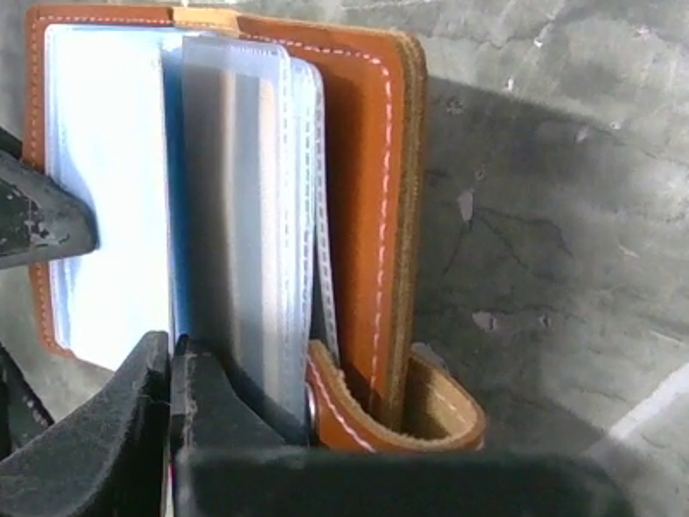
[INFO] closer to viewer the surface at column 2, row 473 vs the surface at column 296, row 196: surface at column 2, row 473
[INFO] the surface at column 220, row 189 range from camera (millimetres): 123
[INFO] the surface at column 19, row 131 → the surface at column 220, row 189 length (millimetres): 171
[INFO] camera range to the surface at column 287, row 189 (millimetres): 110
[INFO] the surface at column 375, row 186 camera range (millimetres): 103
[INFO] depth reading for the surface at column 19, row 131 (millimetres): 258
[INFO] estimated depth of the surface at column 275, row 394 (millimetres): 120
